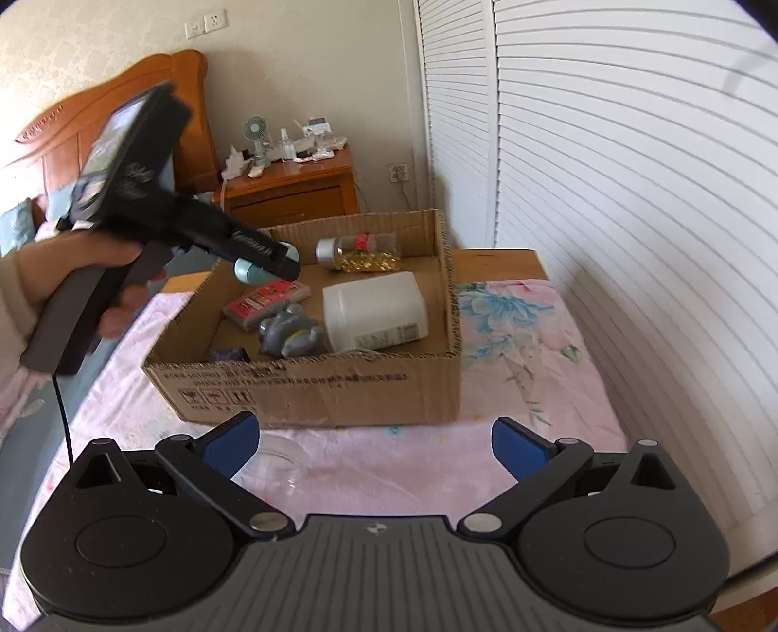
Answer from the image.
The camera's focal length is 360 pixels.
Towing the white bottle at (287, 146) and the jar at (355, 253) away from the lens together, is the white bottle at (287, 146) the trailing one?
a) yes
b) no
b

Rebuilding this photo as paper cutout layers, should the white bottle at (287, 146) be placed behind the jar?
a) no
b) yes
b

